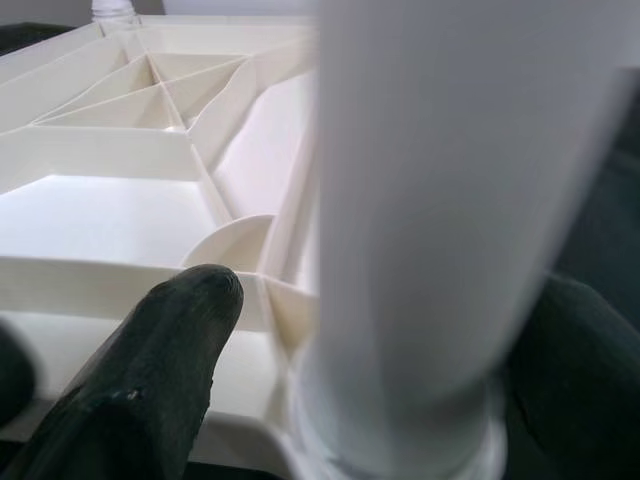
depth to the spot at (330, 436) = 0.077 m
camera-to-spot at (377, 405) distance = 0.069 m
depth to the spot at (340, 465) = 0.077 m
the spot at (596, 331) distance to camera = 0.064 m
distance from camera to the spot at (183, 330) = 0.069 m
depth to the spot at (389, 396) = 0.067 m
